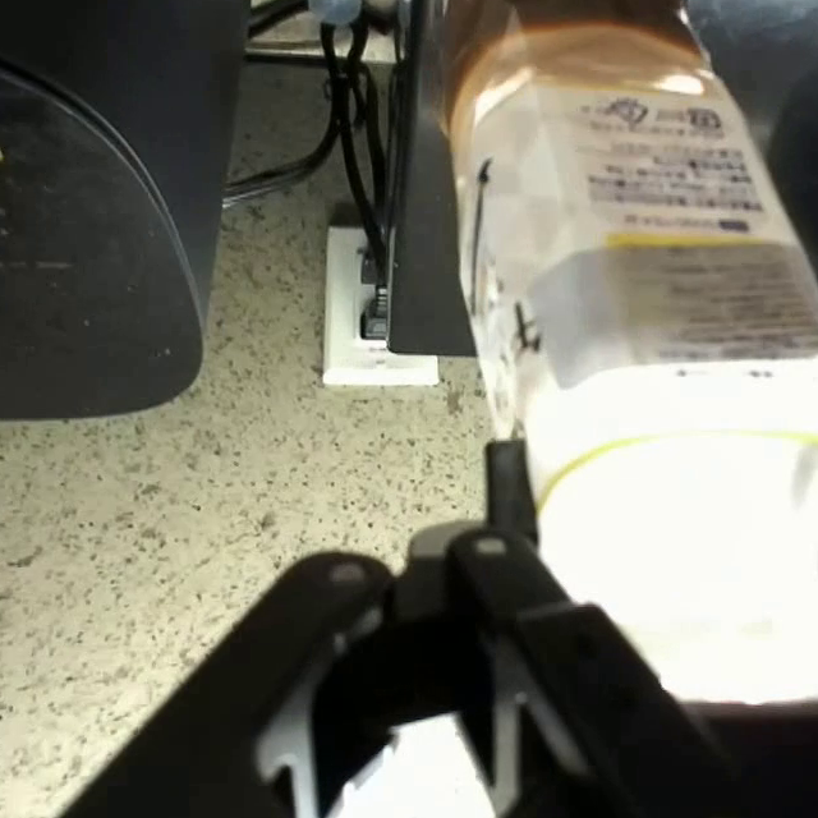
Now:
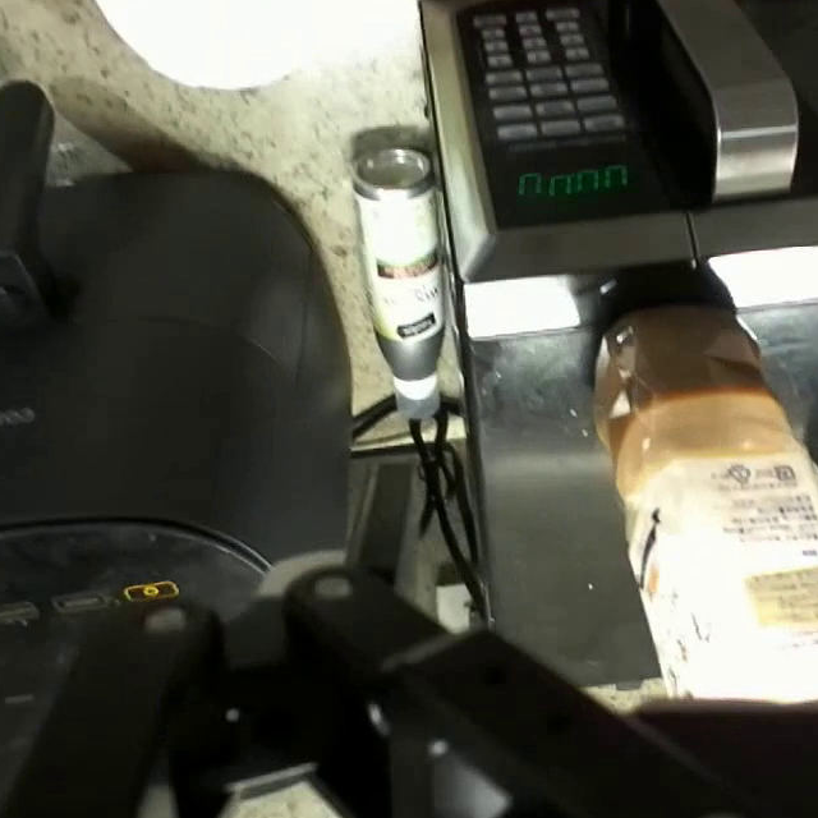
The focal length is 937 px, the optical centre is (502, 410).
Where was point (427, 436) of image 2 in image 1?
[340, 50]
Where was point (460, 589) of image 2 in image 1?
[357, 233]
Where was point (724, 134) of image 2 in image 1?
out of view
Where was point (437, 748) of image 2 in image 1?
on the gripper
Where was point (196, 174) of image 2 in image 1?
out of view
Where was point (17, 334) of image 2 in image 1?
out of view
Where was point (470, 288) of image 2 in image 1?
out of view
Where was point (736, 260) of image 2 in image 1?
out of view
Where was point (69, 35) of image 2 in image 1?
out of view
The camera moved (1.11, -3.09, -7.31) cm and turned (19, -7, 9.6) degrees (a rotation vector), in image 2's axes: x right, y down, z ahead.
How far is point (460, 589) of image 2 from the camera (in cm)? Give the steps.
Same point in image 1: (357, 233)
Lens distortion: small
Without the rotation = (357, 233) rotated by (-19, 7, -9.6) degrees = (472, 563)
Shift in y = 563 - 589 = -26 px
Pixels from centre = 563 - 410 = 153 px
Depth = (focal length * move down - pixels from centre * move ahead) / shift = (937 * (-3.09) - 153 * (-7.31)) / (-26) = (-2895.33 - (-1118.43)) / (-26) = -1776.9 / (-26) = 68.3 cm
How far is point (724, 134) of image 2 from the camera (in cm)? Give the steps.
Same point in image 1: out of view, so can't triangulate
Depth ≈ 34.5 cm
